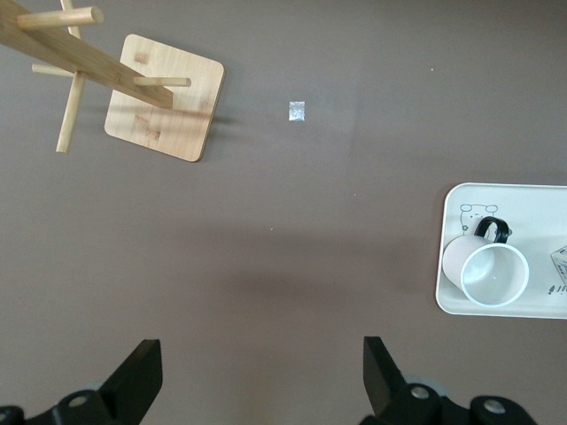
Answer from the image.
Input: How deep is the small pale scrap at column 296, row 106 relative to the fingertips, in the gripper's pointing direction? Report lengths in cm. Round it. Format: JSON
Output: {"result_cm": 40}
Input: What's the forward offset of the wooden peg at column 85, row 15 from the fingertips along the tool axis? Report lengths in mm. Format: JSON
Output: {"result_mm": 66}
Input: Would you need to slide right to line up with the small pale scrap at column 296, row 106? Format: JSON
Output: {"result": true}
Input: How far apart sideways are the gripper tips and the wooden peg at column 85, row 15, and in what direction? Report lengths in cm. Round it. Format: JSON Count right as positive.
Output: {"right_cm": -12}
